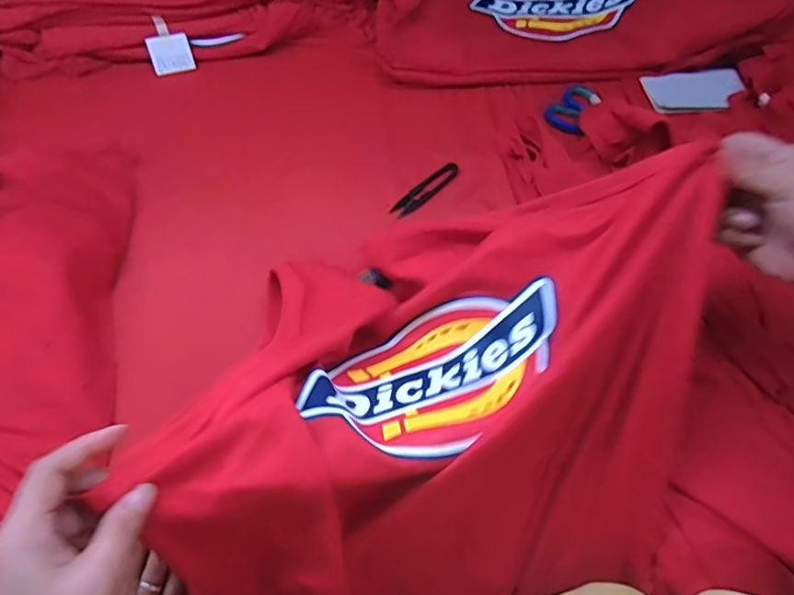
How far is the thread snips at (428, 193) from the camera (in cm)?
61.2
